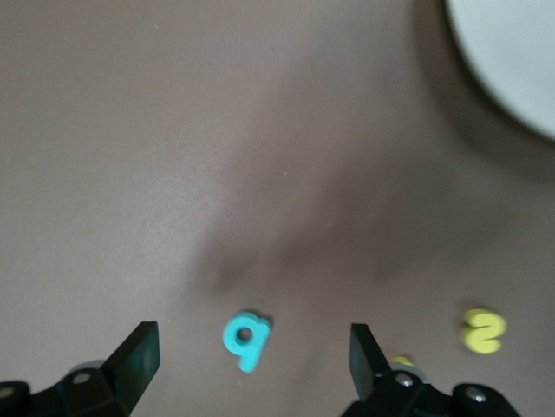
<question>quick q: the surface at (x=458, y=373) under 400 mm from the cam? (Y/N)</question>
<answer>Y</answer>
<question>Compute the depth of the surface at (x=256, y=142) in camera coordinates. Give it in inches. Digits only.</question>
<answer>7.7</answer>
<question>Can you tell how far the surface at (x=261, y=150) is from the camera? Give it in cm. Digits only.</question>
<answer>19.7</answer>
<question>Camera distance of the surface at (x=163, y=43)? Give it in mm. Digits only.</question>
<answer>191</answer>
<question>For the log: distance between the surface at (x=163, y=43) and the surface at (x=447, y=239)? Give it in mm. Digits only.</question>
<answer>203</answer>
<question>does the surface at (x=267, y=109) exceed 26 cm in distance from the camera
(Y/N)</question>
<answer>N</answer>
